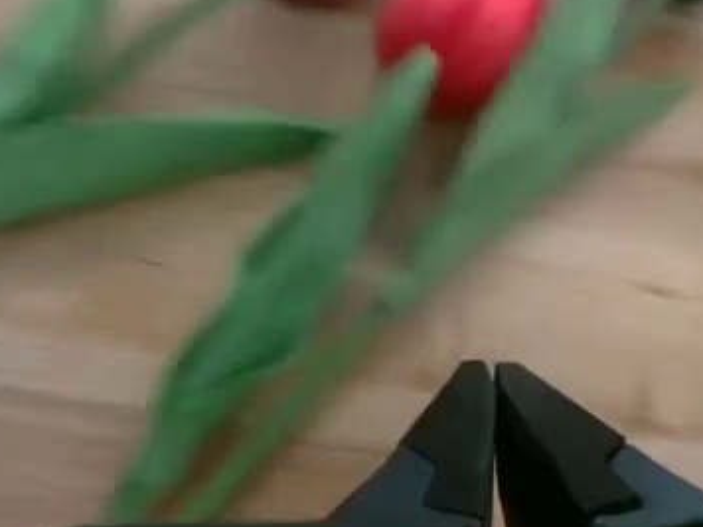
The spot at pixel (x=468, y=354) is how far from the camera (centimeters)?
around 16.4 cm
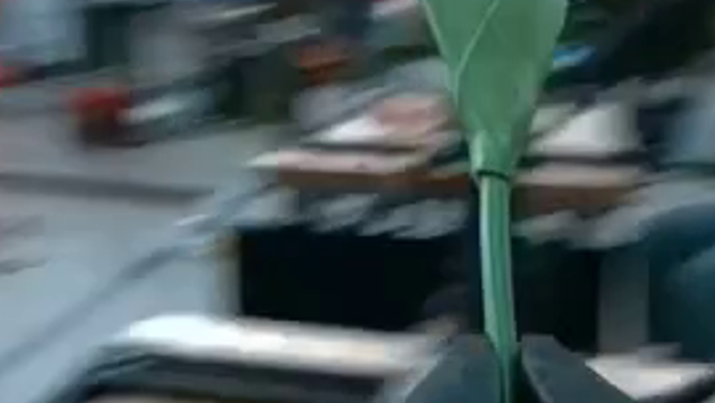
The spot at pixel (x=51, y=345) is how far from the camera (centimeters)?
around 299.8 cm
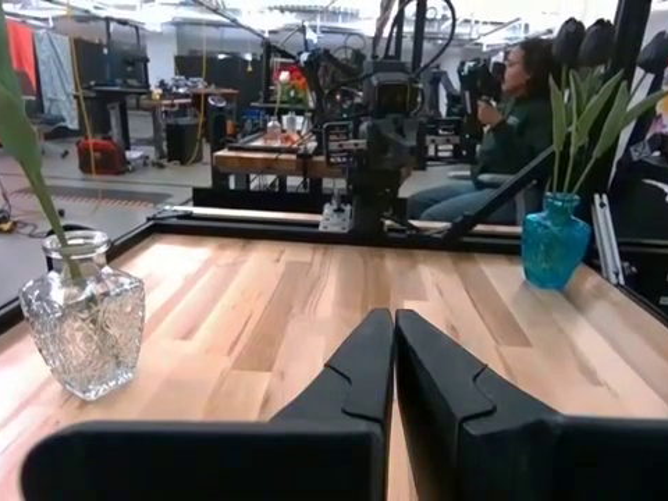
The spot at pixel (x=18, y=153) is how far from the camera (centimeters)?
around 29.1 cm
